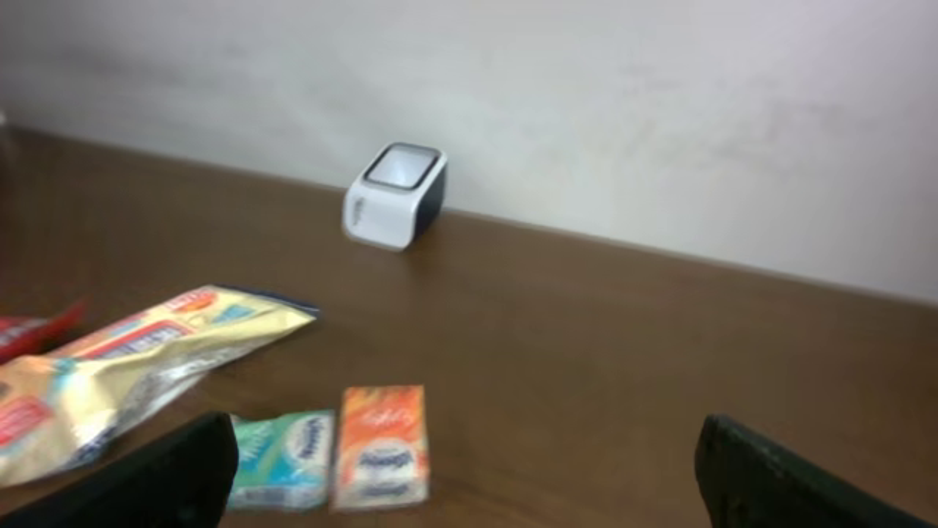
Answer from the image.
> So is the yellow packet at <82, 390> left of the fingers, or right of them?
Left
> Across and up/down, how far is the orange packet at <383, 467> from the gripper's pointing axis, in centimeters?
4.7 cm to the left / 14.5 cm down
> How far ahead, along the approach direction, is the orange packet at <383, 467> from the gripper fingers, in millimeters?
123 mm
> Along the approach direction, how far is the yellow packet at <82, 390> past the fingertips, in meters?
0.132 m
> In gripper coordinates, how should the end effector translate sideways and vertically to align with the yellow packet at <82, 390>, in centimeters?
21.0 cm to the left / 10.0 cm down
